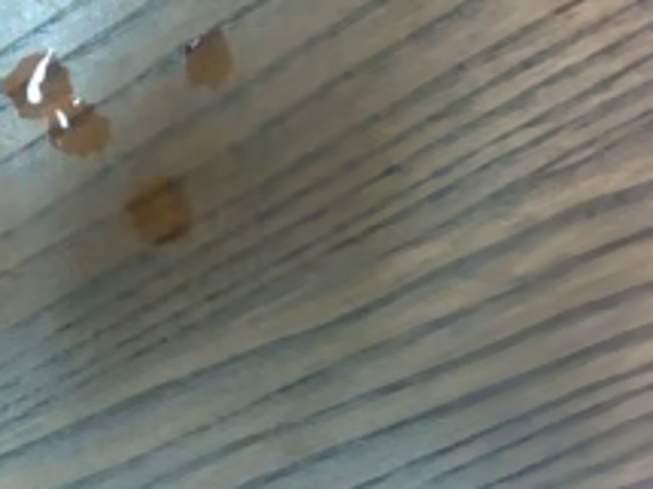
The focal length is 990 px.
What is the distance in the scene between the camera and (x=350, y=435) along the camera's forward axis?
0.700 ft

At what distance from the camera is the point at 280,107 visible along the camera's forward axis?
0.645 ft

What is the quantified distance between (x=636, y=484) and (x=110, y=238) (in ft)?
0.388

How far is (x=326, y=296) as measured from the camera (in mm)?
206

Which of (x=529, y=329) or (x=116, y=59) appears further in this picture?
(x=529, y=329)

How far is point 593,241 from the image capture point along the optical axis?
0.214 metres

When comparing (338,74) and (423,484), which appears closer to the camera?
(338,74)

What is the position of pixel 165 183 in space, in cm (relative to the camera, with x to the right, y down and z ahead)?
(-3.2, -1.2, 19.5)

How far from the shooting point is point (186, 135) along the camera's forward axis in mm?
194

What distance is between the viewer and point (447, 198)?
0.207m

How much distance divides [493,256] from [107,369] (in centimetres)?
8.0

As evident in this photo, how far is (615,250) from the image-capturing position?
0.215 metres

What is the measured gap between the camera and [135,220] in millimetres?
196

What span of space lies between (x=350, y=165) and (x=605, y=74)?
0.051 meters

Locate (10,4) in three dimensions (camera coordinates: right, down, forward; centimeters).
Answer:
(-6.1, -4.7, 18.2)

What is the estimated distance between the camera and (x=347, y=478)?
21.5cm

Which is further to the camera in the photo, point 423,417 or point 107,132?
point 423,417

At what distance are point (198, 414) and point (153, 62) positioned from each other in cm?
7.3

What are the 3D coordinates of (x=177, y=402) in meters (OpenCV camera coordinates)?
(-0.031, 0.033, 0.205)

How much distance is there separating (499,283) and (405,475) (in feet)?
0.144
